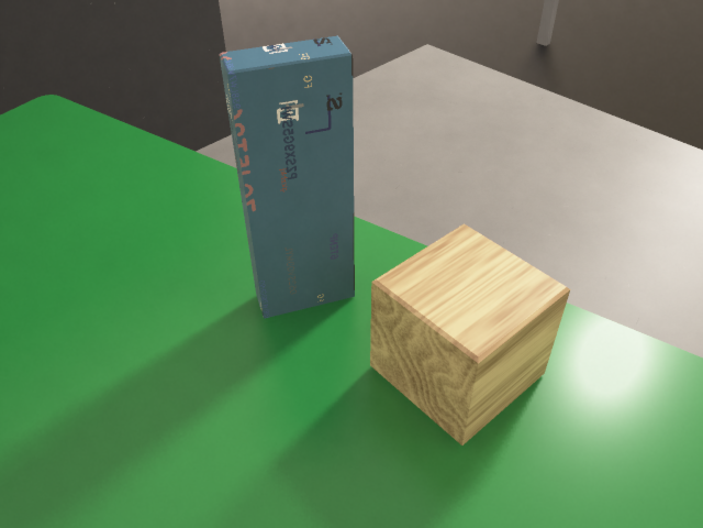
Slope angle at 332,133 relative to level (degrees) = 90
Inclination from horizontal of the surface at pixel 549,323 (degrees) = 90
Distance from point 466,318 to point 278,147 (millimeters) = 104
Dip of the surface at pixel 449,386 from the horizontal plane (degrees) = 90
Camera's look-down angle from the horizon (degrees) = 42
